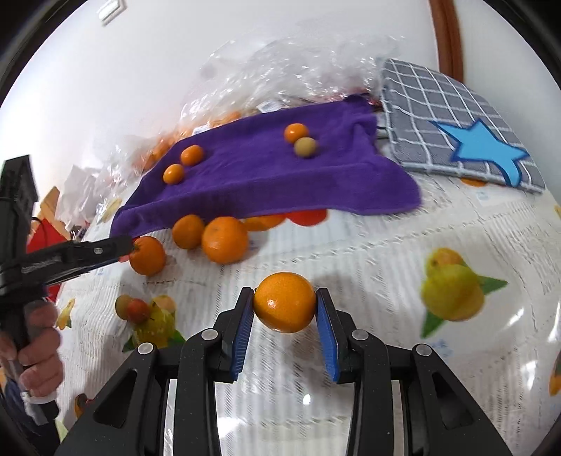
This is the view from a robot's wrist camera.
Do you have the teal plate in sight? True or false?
false
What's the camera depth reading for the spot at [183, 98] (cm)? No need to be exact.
39cm
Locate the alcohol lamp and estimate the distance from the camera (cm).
not in view
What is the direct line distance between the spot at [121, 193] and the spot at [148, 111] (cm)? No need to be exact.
26cm
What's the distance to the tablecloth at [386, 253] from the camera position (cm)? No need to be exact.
15cm
